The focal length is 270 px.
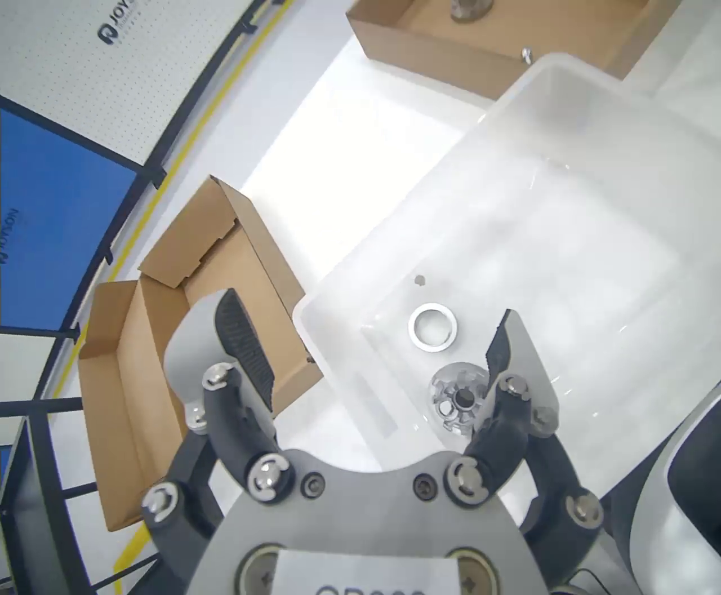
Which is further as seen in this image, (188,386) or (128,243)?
(128,243)

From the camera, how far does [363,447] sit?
280mm

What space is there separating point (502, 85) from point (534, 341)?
0.809 ft

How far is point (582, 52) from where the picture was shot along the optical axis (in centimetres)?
23.5

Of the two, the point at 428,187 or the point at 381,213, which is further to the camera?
the point at 381,213

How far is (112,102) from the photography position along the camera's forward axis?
3.805 feet

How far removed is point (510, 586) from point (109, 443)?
579mm

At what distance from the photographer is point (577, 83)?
17.3cm

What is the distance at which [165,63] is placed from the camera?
3.986 ft

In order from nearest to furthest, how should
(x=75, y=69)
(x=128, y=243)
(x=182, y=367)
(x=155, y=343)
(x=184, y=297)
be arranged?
(x=182, y=367) < (x=155, y=343) < (x=184, y=297) < (x=75, y=69) < (x=128, y=243)

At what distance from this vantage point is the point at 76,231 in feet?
4.454

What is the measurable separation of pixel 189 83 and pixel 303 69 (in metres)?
0.750

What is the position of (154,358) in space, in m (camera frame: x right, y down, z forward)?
(-0.281, 0.084, 0.370)

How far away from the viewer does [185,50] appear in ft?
4.059

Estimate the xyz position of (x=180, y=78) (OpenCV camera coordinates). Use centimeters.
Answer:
(-88.4, -113.3, 129.5)

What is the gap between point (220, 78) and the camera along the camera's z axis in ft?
4.435

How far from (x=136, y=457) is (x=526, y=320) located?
0.582 metres

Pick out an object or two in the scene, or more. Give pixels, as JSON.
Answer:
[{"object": "silver ring", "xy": [434, 329]}]
